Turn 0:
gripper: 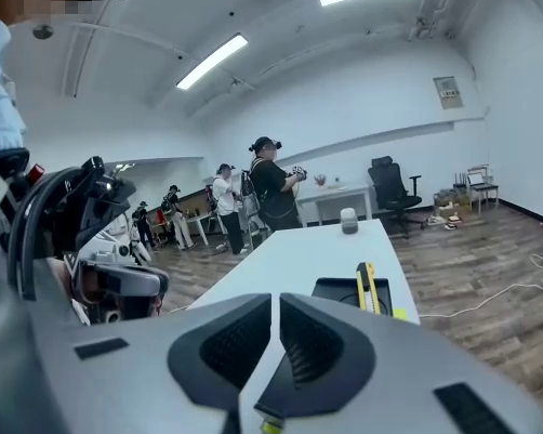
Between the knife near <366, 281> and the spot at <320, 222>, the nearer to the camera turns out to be the knife near <366, 281>.
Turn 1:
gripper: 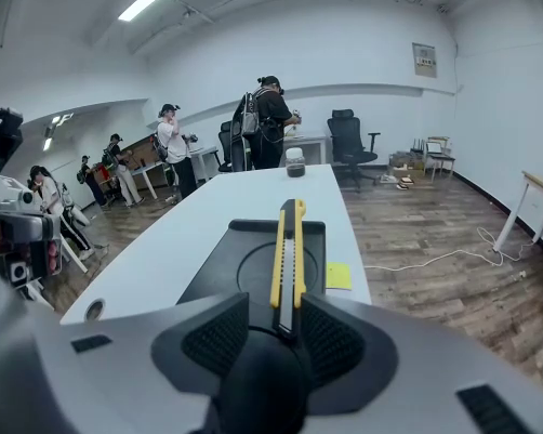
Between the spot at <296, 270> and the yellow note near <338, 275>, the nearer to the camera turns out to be the spot at <296, 270>.
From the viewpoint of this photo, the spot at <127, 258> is 13.7 inches away.
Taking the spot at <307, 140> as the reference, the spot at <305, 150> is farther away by 36.5 inches.
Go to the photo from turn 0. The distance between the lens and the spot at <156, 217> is 192.2 inches.
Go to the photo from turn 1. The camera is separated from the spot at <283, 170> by 28.7 inches.
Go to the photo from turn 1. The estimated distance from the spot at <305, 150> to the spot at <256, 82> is 55.2 inches.
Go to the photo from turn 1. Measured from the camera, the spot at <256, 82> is 85.1 inches away.
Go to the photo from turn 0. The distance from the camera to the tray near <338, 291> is 10.7 inches.
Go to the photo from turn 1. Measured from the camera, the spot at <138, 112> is 100.4 inches away.
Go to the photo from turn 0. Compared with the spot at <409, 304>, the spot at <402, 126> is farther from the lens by 67.7 inches.
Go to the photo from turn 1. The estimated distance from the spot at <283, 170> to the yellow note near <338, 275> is 23.3 inches.
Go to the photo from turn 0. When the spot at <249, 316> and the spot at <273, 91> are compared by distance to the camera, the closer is the spot at <249, 316>.
